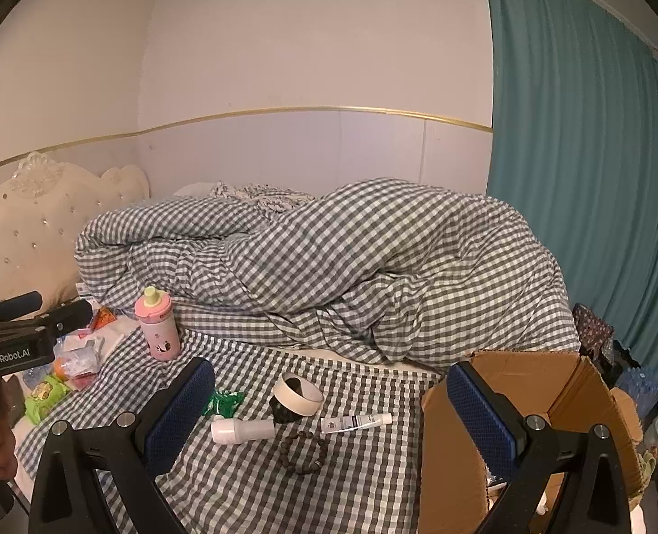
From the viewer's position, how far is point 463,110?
1.035 m

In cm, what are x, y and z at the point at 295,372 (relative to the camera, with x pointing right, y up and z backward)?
(-6.5, -20.2, -50.5)

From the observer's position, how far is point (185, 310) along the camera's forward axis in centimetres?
58.6

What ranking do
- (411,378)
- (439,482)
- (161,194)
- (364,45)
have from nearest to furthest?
(439,482)
(411,378)
(364,45)
(161,194)

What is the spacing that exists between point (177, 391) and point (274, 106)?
142.4 cm

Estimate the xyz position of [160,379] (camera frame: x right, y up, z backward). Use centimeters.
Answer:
(-33.3, -21.8, -44.7)

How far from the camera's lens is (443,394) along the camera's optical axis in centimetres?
34.2

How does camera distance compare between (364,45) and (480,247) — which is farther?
(364,45)

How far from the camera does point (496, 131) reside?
1.052 m

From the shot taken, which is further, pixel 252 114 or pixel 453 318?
pixel 252 114

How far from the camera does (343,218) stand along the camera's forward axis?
0.483 meters

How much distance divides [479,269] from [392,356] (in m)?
0.235

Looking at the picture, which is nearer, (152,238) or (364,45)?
(152,238)

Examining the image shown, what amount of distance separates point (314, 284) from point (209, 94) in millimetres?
1371

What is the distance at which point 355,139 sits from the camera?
1.205m

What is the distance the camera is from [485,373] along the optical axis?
352 mm

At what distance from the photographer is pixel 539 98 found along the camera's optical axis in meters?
0.918

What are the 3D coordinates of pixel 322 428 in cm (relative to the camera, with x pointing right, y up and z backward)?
(-1.0, -25.8, -39.5)

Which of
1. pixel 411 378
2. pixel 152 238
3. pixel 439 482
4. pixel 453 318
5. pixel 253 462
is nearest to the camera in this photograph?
pixel 439 482

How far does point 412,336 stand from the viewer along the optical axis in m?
0.466

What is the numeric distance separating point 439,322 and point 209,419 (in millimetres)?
433

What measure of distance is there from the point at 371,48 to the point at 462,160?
68.5 cm

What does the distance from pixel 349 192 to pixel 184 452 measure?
0.531 meters
